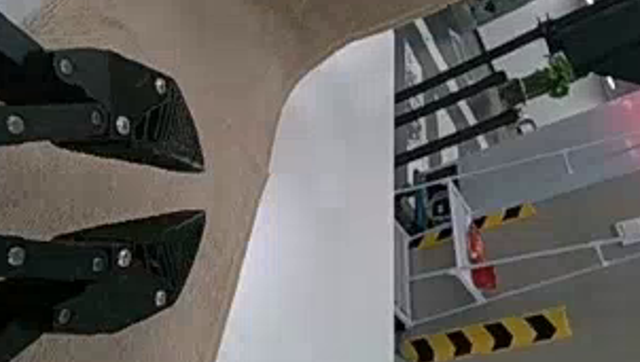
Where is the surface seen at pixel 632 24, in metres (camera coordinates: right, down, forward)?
(1.272, -0.640, 1.762)

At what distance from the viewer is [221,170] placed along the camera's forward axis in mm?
338

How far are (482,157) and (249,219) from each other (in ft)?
8.529

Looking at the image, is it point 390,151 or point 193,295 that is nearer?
point 193,295

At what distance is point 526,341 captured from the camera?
1929 millimetres

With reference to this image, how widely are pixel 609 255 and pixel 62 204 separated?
2188 mm

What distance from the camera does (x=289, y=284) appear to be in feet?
1.186

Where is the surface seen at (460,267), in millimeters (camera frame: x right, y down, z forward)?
(593, 365, 1880)

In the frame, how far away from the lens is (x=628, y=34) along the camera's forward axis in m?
1.776

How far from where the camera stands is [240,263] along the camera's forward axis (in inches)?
12.45

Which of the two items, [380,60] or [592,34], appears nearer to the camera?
[380,60]

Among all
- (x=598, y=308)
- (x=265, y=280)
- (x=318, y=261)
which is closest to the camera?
(x=265, y=280)

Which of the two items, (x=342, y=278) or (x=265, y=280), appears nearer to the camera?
(x=265, y=280)

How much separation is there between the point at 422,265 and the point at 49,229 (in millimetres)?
2362

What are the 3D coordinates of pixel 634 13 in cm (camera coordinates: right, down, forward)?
(127.3, -68.0, 175.2)

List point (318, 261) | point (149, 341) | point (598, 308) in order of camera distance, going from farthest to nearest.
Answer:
point (598, 308), point (318, 261), point (149, 341)

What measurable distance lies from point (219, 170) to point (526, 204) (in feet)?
7.572

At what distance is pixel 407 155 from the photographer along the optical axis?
2.311m

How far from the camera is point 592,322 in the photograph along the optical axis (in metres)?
1.822

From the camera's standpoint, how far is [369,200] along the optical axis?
53.4 cm

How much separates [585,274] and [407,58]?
9.950ft

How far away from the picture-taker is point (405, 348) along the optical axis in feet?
7.300

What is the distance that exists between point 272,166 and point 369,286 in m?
0.160
